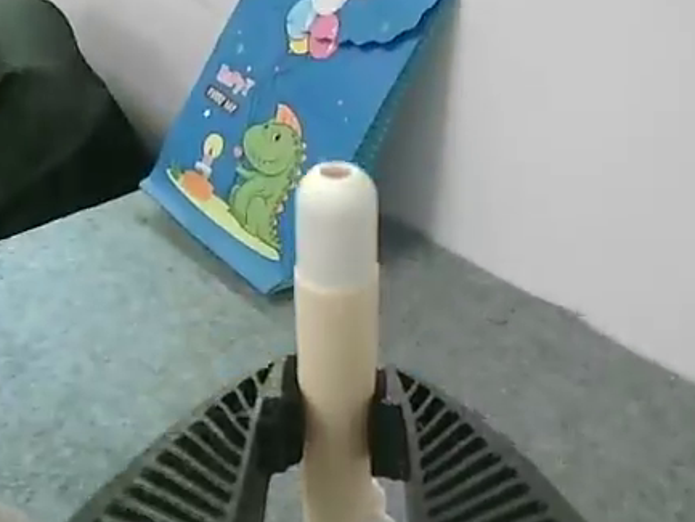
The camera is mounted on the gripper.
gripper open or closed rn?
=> It's closed on the pale cylinder between its jaws.
What's the depth of the gift bag at pixel [315, 79] in this frame, in cm? Answer in a sentence.
=> It's roughly 55.3 cm from the lens.
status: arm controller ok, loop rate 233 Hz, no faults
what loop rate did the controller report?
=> 233 Hz
Depth to the pen at pixel [336, 289], please. (Unit: cm) Tell me briefly.
=> Maybe 11.3 cm.
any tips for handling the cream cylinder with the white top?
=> Hold it by the cream body with a light, steady grip and avoid pulling on the white top in case it comes off.
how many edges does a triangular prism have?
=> 9 edges
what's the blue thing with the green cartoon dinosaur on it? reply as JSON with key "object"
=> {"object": "gift bag"}
please estimate depth for the surface at [16, 395]
(Unit: cm) Answer in a sentence.
=> Its depth is about 47.0 cm.
